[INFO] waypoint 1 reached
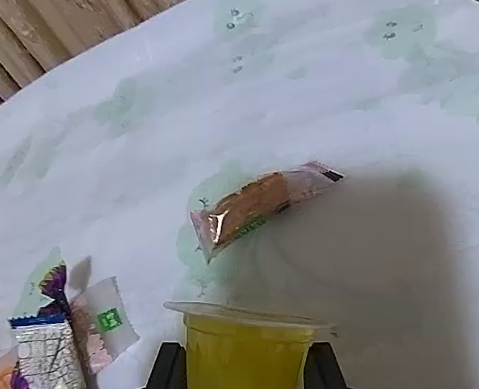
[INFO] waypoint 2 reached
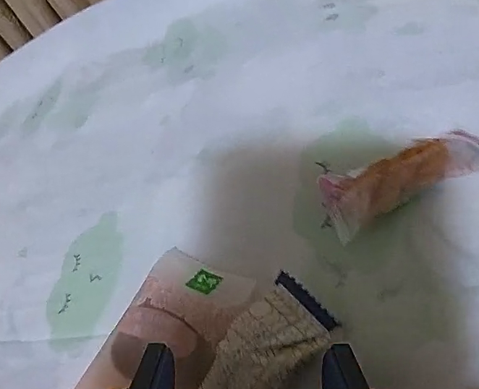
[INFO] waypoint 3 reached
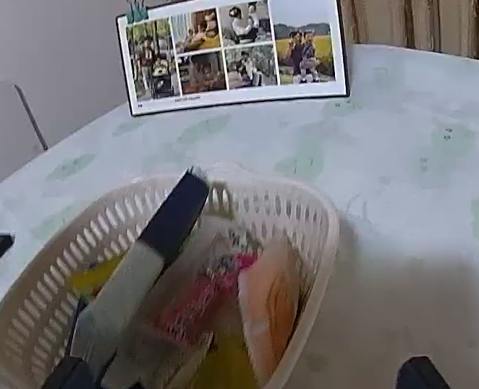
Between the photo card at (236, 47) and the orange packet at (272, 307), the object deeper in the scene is the photo card.
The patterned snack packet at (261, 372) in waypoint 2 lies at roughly five inches from the camera.
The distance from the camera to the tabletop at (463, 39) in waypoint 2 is seven inches.
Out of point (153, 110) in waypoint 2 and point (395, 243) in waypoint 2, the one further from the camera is point (153, 110) in waypoint 2.
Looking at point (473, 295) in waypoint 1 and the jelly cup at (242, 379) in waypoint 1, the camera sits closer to the jelly cup at (242, 379) in waypoint 1.
